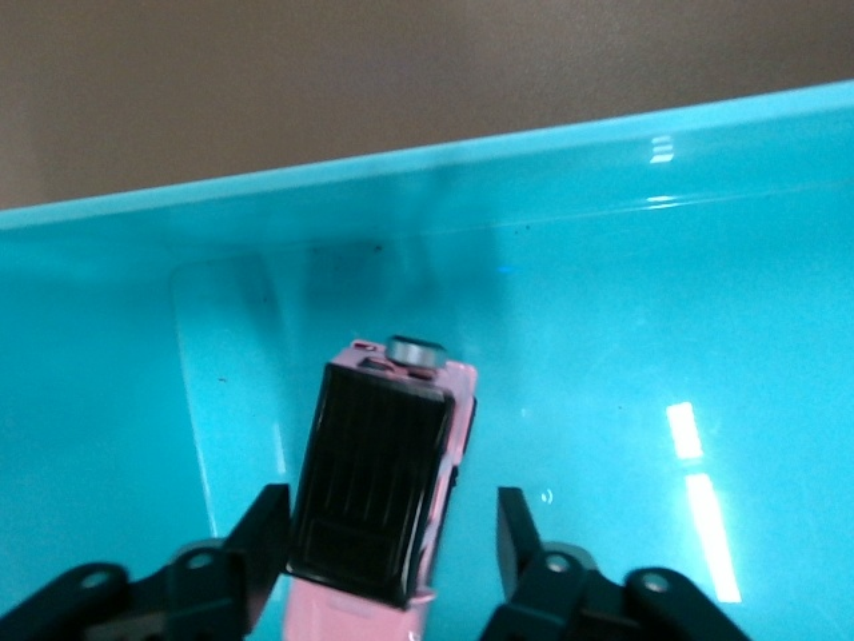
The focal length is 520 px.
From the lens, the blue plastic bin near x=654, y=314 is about 7.5 inches away.
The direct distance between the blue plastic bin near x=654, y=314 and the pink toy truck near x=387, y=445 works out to 4.3 inches.
